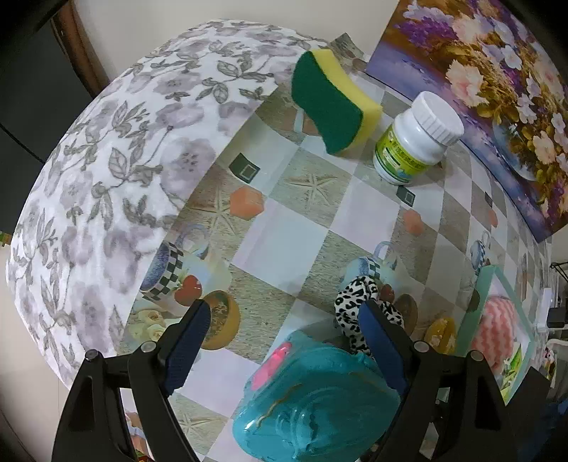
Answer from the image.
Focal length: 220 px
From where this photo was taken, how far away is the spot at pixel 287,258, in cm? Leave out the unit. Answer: 18.8
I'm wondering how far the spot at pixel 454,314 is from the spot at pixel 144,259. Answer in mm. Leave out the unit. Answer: 348
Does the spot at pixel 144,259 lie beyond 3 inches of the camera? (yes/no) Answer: Yes
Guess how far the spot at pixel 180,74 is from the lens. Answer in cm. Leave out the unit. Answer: 22.7
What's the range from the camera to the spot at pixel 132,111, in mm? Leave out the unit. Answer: 206
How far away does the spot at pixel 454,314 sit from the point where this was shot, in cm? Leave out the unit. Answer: 19.5
